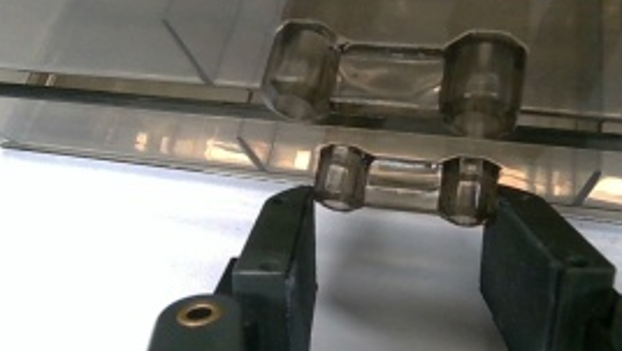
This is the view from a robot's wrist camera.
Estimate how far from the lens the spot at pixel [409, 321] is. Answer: 10.6 centimetres
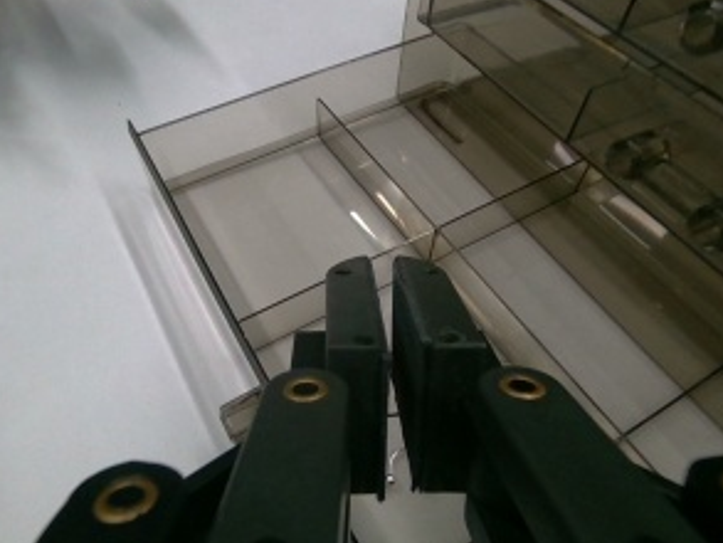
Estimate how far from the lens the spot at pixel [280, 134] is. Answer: 20.4 centimetres
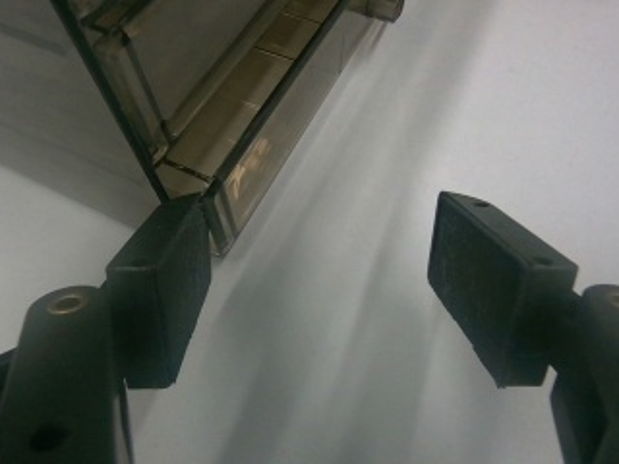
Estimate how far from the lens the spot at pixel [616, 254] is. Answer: 12.4 centimetres
